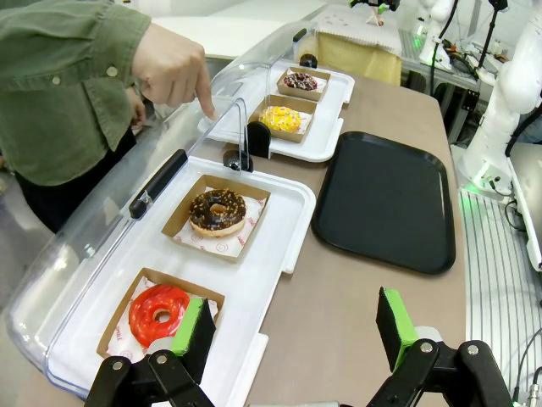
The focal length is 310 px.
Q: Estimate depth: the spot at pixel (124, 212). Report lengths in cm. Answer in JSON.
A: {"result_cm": 26.7}
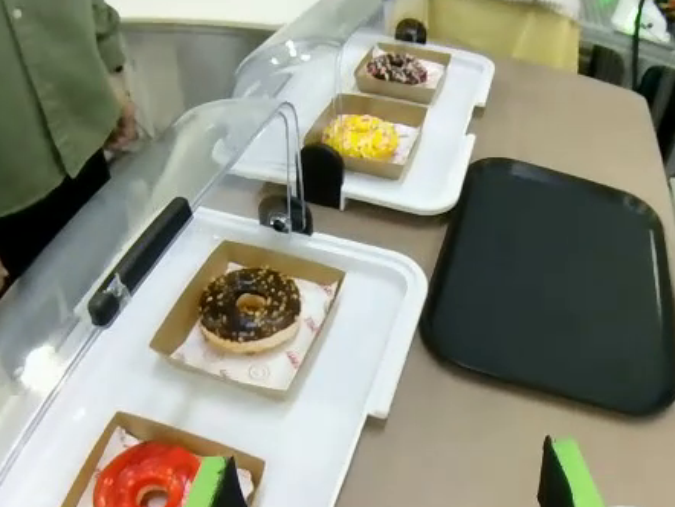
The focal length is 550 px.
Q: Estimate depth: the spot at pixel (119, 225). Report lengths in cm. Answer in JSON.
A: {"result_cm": 32.5}
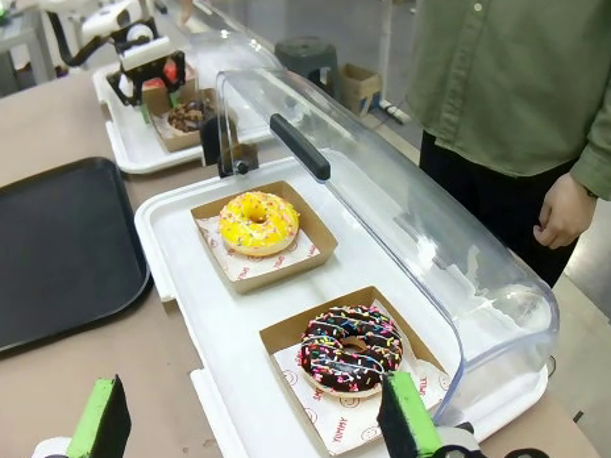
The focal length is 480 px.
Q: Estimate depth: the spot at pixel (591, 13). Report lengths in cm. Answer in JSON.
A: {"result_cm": 43.3}
